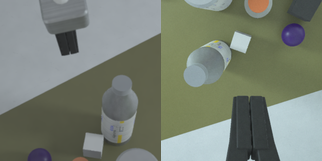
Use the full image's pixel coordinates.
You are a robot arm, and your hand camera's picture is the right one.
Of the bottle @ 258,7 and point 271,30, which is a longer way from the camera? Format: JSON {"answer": "point 271,30"}
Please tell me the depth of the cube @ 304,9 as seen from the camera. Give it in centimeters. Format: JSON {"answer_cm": 31.9}
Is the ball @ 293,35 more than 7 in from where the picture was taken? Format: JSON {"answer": true}
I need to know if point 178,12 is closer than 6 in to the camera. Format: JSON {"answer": false}
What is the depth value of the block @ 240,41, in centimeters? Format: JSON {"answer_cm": 35.0}
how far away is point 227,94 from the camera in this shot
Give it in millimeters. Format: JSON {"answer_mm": 423}
